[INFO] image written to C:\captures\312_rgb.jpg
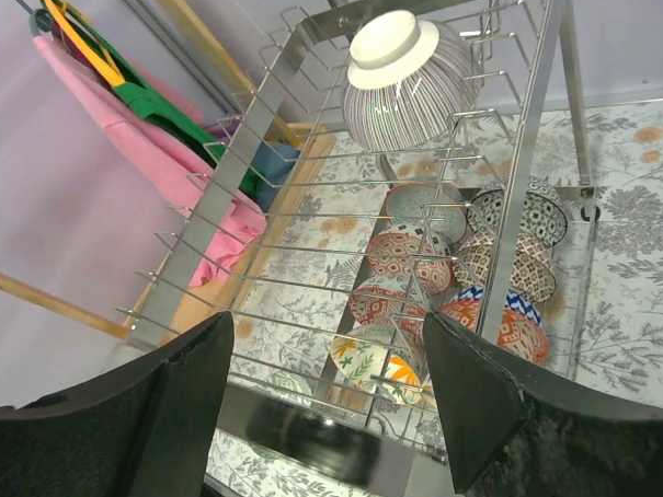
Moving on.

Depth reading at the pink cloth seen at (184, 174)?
59.4 cm
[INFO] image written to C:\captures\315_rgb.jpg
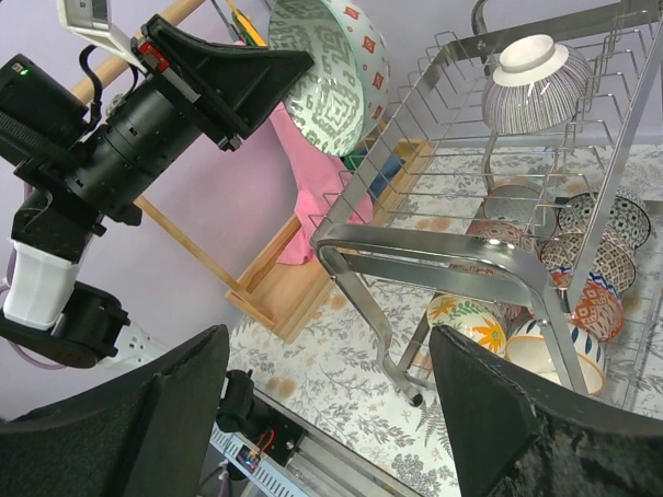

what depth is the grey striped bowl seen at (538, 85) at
40.8 cm
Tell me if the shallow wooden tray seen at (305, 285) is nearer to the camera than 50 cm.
no
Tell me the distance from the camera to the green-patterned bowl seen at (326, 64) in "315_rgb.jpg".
34.6 cm
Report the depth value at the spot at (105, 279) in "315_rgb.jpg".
84.9 cm
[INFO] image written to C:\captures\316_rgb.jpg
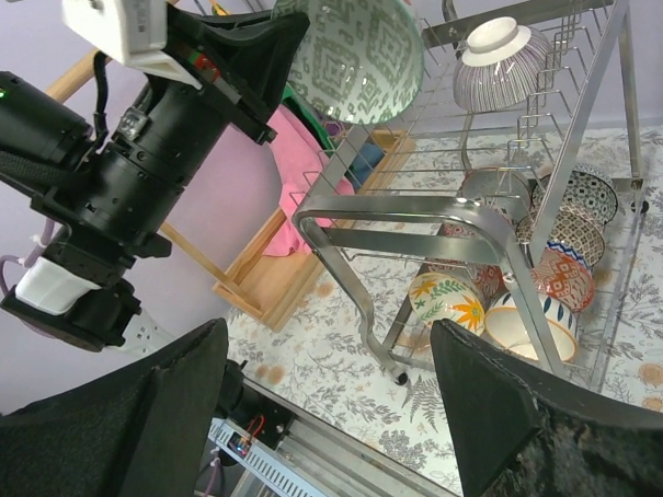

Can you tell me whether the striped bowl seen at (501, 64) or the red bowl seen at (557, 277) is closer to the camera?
the striped bowl
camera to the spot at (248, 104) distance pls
28.3 cm
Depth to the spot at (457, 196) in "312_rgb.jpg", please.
56.6 cm
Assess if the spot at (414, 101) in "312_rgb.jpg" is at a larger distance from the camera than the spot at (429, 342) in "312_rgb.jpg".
yes
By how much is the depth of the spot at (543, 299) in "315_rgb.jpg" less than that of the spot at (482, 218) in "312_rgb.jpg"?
26.2 cm
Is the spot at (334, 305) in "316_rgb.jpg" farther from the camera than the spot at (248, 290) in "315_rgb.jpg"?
no
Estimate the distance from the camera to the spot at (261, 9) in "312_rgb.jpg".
77.0 cm
